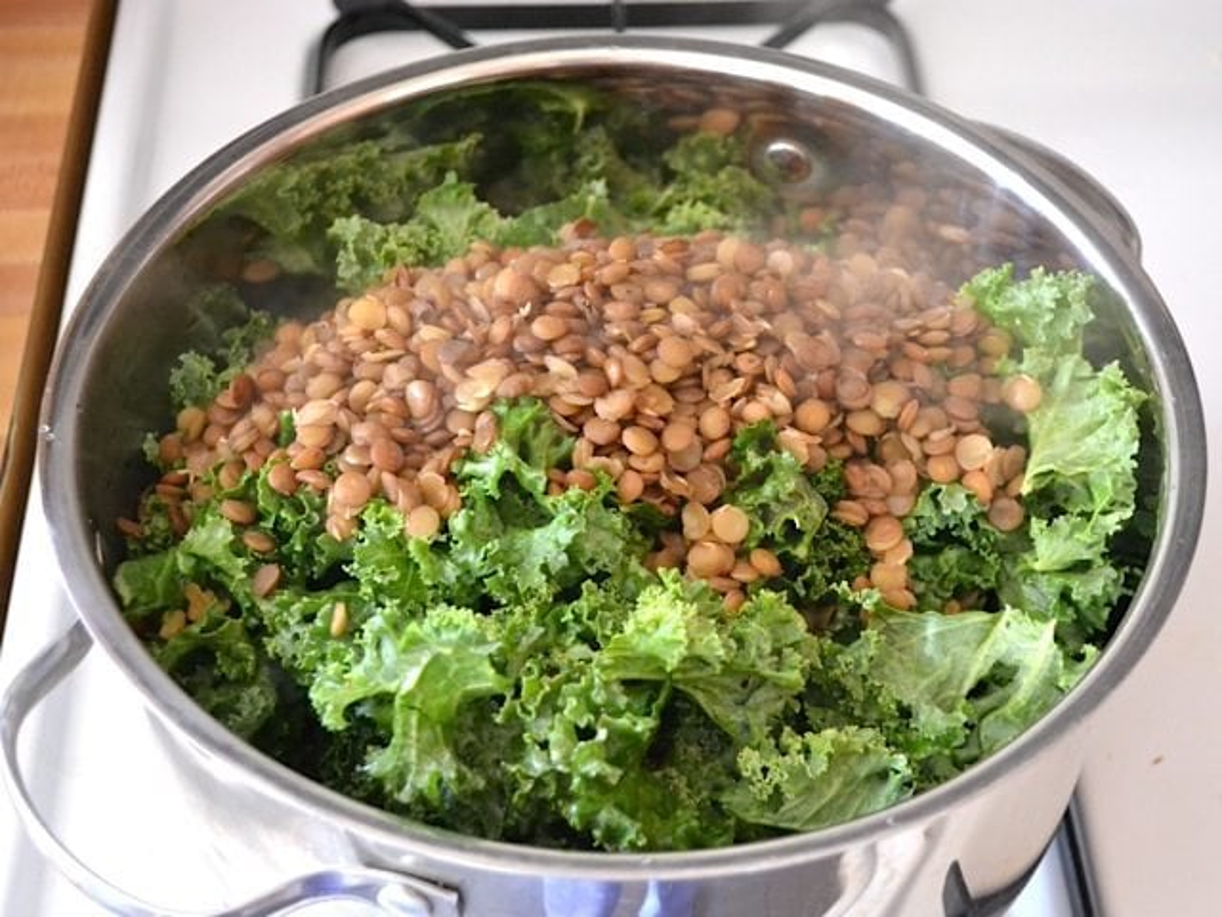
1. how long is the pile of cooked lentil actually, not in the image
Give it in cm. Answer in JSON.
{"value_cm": 19.0}
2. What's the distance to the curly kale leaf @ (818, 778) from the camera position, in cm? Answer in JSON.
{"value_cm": 44.9}
